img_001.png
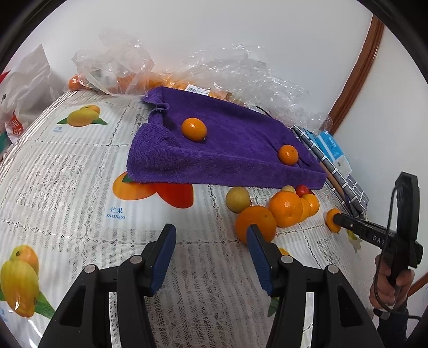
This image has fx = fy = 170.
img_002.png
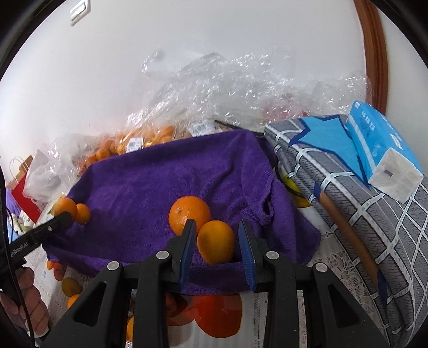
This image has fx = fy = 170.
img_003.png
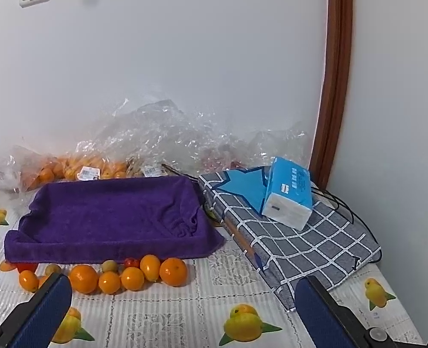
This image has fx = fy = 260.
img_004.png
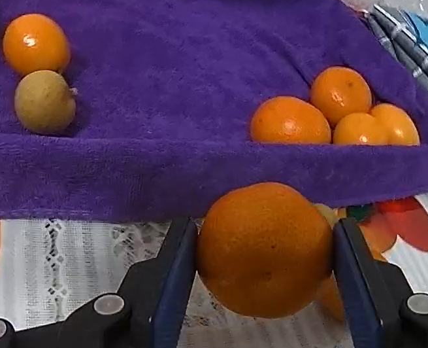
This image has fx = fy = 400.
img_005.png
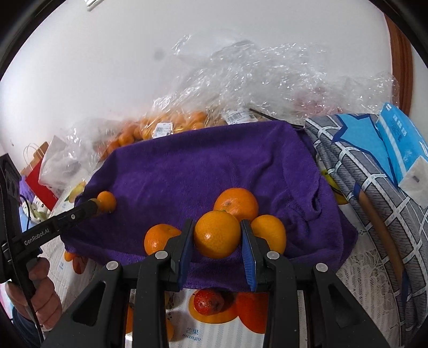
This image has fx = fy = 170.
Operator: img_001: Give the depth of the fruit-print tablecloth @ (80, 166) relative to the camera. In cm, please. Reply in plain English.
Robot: Close to 13.4 centimetres.
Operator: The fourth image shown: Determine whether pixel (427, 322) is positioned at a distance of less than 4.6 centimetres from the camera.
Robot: no
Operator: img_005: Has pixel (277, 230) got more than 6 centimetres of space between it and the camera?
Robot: yes
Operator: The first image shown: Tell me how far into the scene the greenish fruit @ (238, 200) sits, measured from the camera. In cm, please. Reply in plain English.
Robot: Roughly 16.2 centimetres.
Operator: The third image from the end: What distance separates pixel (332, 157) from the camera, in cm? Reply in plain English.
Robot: About 73.8 centimetres from the camera.
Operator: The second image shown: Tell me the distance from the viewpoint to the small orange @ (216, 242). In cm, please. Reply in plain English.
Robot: The depth is 12.0 centimetres.
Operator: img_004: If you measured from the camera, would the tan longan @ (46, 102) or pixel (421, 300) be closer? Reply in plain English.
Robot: The closer one is pixel (421, 300).
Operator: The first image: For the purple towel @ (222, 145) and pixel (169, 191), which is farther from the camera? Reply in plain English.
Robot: The purple towel @ (222, 145), by depth.
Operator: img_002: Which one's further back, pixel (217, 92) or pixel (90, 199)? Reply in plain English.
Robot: Pixel (217, 92) is more distant.
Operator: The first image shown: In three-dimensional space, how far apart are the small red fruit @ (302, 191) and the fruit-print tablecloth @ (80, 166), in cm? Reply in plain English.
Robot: It's about 30.0 centimetres.
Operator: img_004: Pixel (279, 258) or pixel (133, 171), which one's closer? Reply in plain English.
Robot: The nearer one is pixel (279, 258).
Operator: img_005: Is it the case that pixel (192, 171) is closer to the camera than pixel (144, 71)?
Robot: yes
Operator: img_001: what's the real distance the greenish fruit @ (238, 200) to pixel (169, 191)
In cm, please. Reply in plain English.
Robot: About 6.8 centimetres.
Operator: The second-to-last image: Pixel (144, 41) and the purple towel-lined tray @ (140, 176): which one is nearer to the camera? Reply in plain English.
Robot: Closer: the purple towel-lined tray @ (140, 176)
